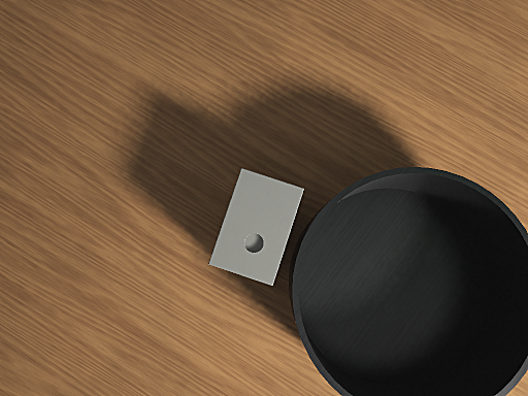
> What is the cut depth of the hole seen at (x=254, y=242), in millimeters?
4 mm.
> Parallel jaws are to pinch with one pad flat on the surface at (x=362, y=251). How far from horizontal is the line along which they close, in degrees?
90°.
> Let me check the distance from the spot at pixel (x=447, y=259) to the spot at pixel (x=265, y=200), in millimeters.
173 mm.
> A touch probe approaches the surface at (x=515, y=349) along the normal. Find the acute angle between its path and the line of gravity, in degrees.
89°.
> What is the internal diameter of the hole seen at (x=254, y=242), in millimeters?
14 mm.
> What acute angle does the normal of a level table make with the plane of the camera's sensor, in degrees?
83°.
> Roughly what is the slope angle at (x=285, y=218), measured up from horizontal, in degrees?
0°.
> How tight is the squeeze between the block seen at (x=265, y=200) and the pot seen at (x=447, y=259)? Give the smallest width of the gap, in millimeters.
10 mm.
